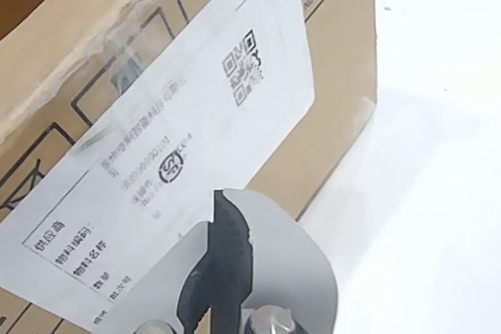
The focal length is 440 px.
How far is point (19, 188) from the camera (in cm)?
10.1
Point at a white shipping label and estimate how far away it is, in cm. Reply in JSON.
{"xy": [181, 127], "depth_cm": 13.1}
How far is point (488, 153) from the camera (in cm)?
21.9
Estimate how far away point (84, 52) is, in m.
0.10
